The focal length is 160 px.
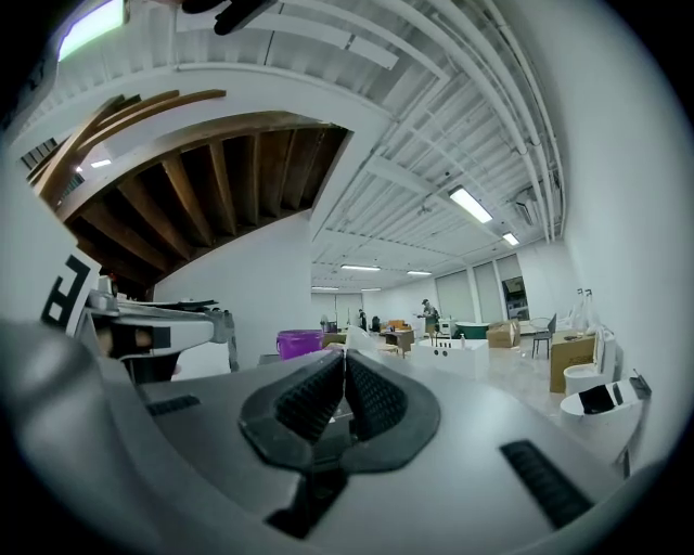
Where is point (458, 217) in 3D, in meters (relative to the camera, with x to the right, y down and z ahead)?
(2.045, -0.997, 2.578)

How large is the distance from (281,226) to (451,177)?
228.9 cm

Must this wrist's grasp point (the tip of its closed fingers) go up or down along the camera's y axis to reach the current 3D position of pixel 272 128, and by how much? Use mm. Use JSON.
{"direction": "up", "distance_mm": 915}

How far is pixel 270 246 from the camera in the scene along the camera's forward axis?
72.58 inches

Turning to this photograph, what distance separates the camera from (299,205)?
2027 mm

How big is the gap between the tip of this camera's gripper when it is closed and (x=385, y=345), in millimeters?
4550

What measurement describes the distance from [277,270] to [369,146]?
1603 mm

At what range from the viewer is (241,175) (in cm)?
102.4

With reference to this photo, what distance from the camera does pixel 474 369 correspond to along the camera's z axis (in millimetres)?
2026

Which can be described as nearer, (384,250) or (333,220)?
(333,220)

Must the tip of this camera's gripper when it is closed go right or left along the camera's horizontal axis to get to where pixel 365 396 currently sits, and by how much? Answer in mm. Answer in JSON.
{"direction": "right", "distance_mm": 19}

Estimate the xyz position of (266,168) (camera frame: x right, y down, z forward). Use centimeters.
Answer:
(-67.2, -86.7, 116.1)

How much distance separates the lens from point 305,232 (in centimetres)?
214.2

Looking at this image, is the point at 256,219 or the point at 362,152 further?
the point at 256,219

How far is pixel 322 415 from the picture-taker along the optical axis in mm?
79

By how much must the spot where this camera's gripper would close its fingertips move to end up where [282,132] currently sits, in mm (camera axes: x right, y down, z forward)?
(-434, -1015, 781)

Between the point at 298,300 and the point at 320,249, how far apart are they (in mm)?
1920

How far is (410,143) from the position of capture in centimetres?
134.2

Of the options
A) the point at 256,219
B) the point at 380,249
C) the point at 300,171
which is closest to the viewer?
the point at 300,171

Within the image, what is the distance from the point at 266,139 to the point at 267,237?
1.134m

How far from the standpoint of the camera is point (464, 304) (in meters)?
4.678

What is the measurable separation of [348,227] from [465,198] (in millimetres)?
1901

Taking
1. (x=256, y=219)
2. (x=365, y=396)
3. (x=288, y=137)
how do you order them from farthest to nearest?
(x=256, y=219) > (x=288, y=137) > (x=365, y=396)

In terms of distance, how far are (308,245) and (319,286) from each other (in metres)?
2.947

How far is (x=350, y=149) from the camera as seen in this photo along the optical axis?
1.194 m

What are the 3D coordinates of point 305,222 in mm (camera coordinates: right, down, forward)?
(-562, -671, 2155)
